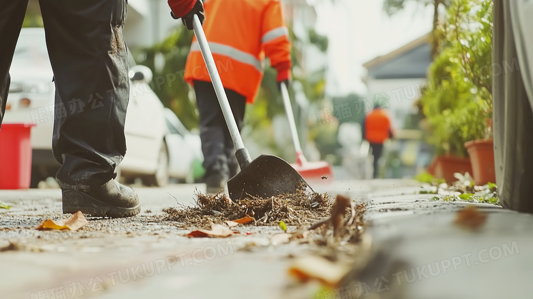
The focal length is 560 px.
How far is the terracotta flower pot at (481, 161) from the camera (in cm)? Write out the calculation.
Edges: (477, 139), (484, 184)
Actual size ≈ 33.8 cm
Apparent size = √((484 − 477)² + (184 − 139)²) = 46 px
Depth = focal length × actual size / apparent size = 560 × 33.8 / 46 = 411.5 cm
